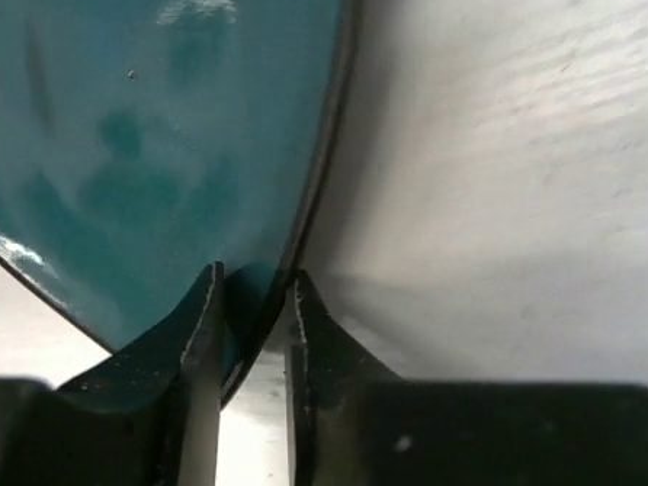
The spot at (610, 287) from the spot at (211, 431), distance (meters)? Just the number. 0.082
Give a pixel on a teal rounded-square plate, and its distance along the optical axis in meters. (140, 80), 0.162 m
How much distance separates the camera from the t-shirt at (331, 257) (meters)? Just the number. not in view
